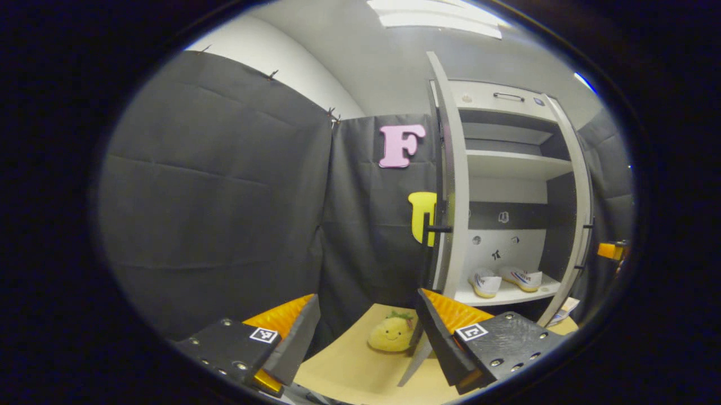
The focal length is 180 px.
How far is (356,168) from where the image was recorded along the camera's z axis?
3.791 ft

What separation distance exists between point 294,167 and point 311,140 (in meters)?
0.268

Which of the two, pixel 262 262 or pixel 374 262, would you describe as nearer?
pixel 262 262

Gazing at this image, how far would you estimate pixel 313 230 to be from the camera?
1090 millimetres

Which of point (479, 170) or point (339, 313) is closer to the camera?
point (479, 170)

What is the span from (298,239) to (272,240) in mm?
176

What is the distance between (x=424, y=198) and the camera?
0.941 m

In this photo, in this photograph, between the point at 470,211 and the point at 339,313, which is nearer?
the point at 470,211

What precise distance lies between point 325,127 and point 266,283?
1.238 metres

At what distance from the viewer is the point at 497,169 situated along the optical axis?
1.478 feet

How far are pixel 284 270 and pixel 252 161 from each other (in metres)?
0.664

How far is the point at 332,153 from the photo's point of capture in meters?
1.228

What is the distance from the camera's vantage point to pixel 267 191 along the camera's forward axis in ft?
2.645

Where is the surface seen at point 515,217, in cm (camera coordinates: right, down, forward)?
(59.0, 5.4, 49.8)

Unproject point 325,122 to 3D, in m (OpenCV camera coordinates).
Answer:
(-0.270, -0.707, 1.212)

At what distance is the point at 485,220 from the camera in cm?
56.0

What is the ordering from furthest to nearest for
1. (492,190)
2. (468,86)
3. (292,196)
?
(292,196) > (492,190) > (468,86)

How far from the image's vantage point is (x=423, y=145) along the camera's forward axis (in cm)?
96.0

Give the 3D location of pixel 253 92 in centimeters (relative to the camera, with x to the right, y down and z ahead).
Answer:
(-55.8, -66.6, 62.8)

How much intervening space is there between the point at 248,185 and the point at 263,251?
1.199 feet

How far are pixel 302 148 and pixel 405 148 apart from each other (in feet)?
2.084

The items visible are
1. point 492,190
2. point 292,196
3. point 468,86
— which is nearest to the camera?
point 468,86

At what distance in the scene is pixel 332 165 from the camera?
1214 mm
